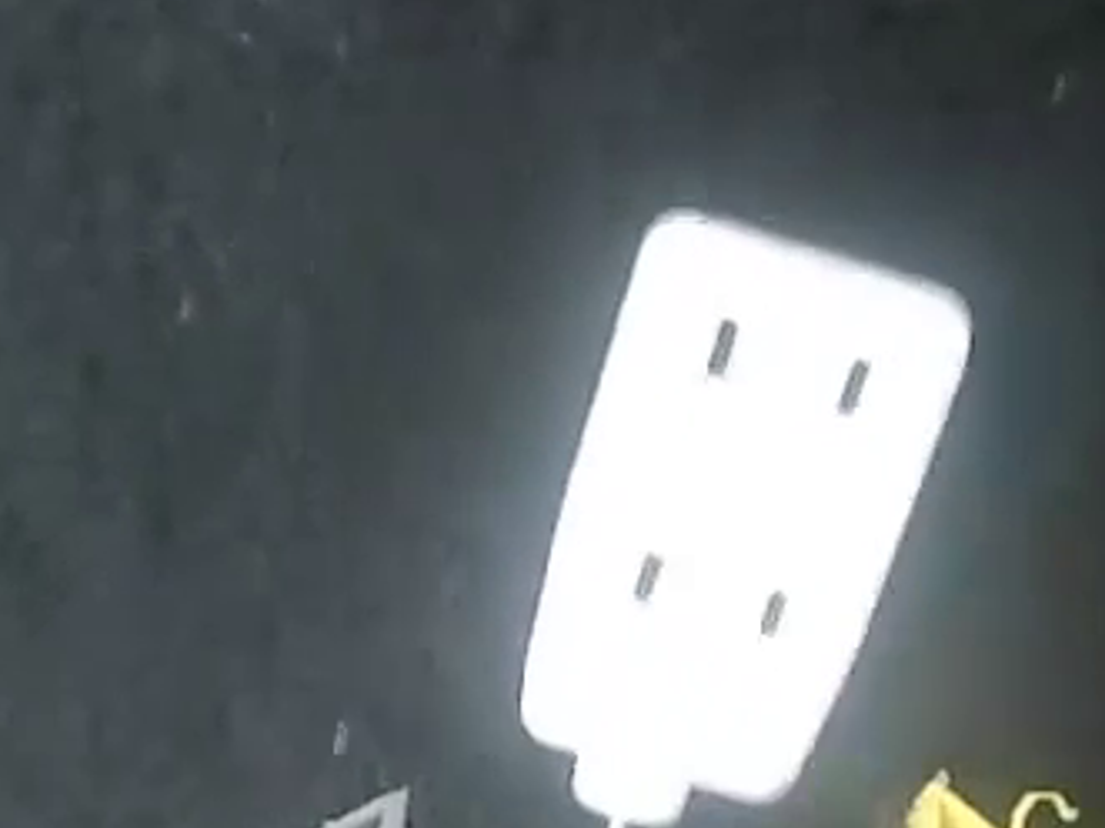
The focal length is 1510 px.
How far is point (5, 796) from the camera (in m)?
0.164
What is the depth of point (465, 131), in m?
0.151
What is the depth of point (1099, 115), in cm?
15.2
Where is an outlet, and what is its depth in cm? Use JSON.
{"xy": [742, 529], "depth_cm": 15.0}
